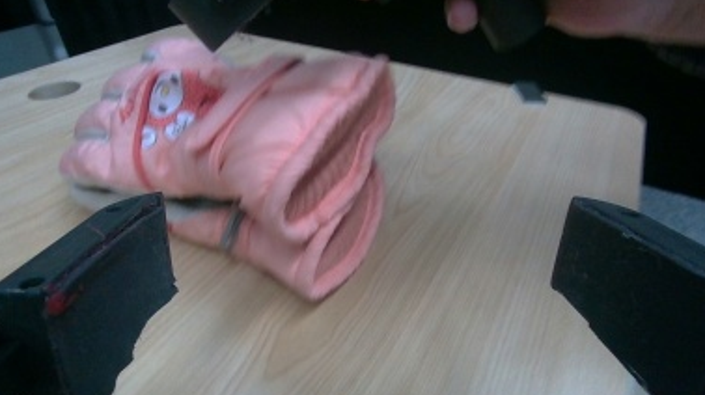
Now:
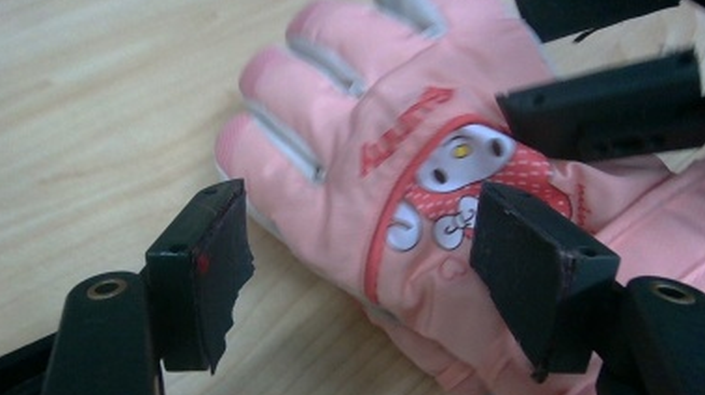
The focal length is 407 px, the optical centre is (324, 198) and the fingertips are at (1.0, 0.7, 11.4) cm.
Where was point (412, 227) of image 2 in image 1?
[152, 136]
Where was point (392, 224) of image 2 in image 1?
[142, 138]
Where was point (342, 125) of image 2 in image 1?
[114, 112]
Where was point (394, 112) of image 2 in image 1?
[131, 90]
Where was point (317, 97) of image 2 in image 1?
[107, 107]
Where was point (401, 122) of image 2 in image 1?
[135, 92]
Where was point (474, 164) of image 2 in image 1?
[174, 95]
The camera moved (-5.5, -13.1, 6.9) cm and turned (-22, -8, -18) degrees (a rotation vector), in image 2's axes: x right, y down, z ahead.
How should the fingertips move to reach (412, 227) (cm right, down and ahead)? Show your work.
Match in image 1: (152, 136)
Lens distortion: small
Corrected for the turn = (152, 136) rotated by (22, 8, 18) degrees = (249, -84)
Disparity in y = -84 - 227 = -311 px
Pixels from centre = -84 - 198 = -282 px
Depth = (focal length * move down - pixels from centre * move ahead) / disparity = (407 * (-13.1) - (-282) * 6.9) / (-311) = (-5331.7 - (-1945.8)) / (-311) = -3385.9 / (-311) = 10.9 cm
Right of the camera = (x - centre x) * depth / focal length = (412 - 324) * 10.9 / 407 = 2.4 cm
Down from the camera = (y - centre y) * depth / focal length = (227 - 198) * 10.9 / 407 = 0.8 cm
From the fingertips = (right, down, depth) - fingertips = (2.4, 0.8, 10.9) - (1.0, 0.7, 11.4) = (1.4, 0.1, -0.5) cm
Between the fingers? yes
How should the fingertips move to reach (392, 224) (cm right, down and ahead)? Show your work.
Match in image 1: (142, 138)
Lens distortion: small
Corrected for the turn = (142, 138) rotated by (22, 8, 18) degrees = (238, -85)
Disparity in y = -85 - 224 = -309 px
Pixels from centre = -85 - 198 = -283 px
Depth = (focal length * move down - pixels from centre * move ahead) / disparity = (407 * (-13.1) - (-283) * 6.9) / (-309) = (-5331.7 - (-1952.7)) / (-309) = -3379 / (-309) = 10.9 cm
Right of the camera = (x - centre x) * depth / focal length = (392 - 324) * 10.9 / 407 = 1.8 cm
Down from the camera = (y - centre y) * depth / focal length = (224 - 198) * 10.9 / 407 = 0.7 cm
From the fingertips = (right, down, depth) - fingertips = (1.8, 0.7, 10.9) - (1.0, 0.7, 11.4) = (0.8, 0.0, -0.5) cm
Between the fingers? yes
